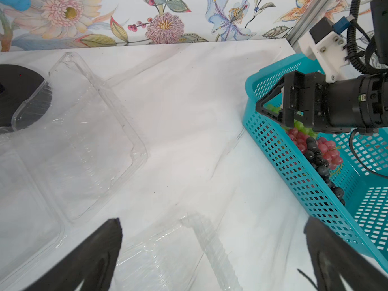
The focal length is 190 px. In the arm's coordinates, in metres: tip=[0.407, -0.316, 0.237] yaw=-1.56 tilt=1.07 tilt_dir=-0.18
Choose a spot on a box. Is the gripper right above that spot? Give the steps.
Box: pixel (168, 256)
Going straight down, the gripper lands at: (163, 245)
Error right in the image ≈ 0.010 m
Error up in the image ≈ -0.013 m
Image right, in the arm's axes = (cos(yaw), sin(yaw)) = (cos(-1.56), sin(-1.56)) = (0.011, -1.000)
Image up, in the arm's axes = (-sin(yaw), cos(yaw)) = (1.000, 0.011)
Move = error right × image right + error up × image up = 0.010 × (0.011, -1.000) + (-0.013) × (1.000, 0.011) = (-0.013, -0.010) m
New position = tip + move = (0.407, -0.316) + (-0.013, -0.010) = (0.394, -0.326) m
Length of the move = √((-0.013)² + (-0.010)²) = 0.016 m
Lined up (within 0.02 m)? 0.016 < 0.02, so yes
